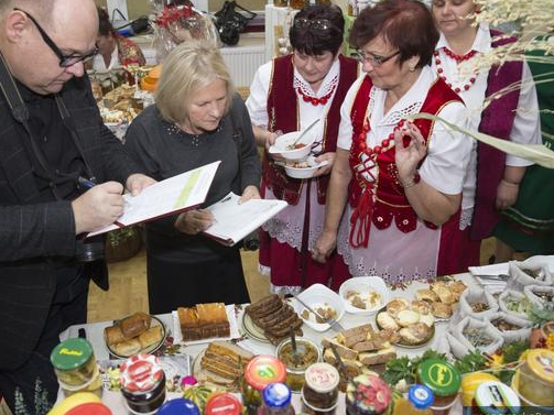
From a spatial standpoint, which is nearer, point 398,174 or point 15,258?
point 15,258

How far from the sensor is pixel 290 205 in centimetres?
247

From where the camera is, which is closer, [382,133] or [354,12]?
[382,133]

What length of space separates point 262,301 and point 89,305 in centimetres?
191

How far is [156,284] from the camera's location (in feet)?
7.23

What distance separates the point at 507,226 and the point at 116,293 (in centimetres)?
245

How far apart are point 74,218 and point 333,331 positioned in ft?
2.75

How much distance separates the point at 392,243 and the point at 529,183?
1.06 m

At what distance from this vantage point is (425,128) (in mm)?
1773

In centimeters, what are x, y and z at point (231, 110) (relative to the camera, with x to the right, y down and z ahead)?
(-19, -41, 206)

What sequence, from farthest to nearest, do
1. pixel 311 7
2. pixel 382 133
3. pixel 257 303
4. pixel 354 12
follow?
pixel 354 12
pixel 311 7
pixel 382 133
pixel 257 303

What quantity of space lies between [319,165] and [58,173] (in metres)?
1.12

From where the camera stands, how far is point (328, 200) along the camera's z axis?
2.26 m

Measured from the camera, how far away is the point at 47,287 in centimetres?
157

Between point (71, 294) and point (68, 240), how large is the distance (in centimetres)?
44

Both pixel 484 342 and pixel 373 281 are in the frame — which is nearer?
pixel 484 342

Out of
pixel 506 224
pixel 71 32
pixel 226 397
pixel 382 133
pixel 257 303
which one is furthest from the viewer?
pixel 506 224

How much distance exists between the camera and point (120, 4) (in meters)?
5.52

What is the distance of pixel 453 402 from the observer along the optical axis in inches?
42.0

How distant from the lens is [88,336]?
60.4 inches

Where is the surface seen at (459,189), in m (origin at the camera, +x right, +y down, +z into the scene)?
(0.66, -0.06, 1.78)

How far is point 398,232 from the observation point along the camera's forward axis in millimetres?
2020

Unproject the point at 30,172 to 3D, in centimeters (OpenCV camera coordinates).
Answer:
(-73, -10, 146)
